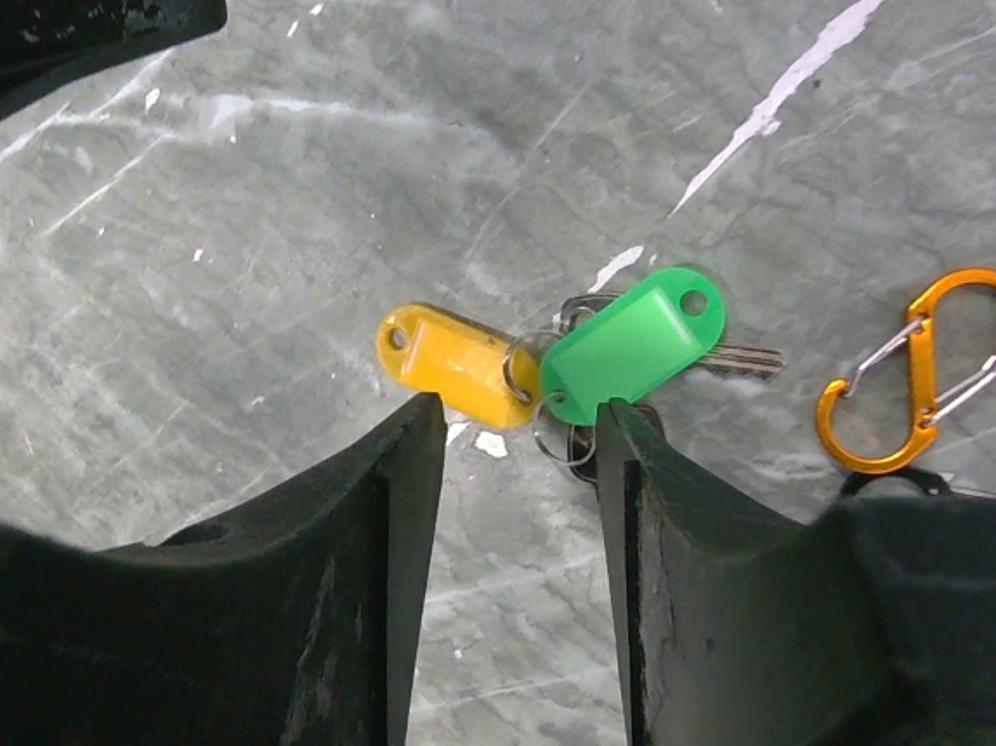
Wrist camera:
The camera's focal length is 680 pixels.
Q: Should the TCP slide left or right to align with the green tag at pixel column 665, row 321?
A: right
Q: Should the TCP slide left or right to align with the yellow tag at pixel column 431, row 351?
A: left
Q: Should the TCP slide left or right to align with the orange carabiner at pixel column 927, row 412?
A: right
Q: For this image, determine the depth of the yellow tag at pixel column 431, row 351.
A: about 17.8 cm
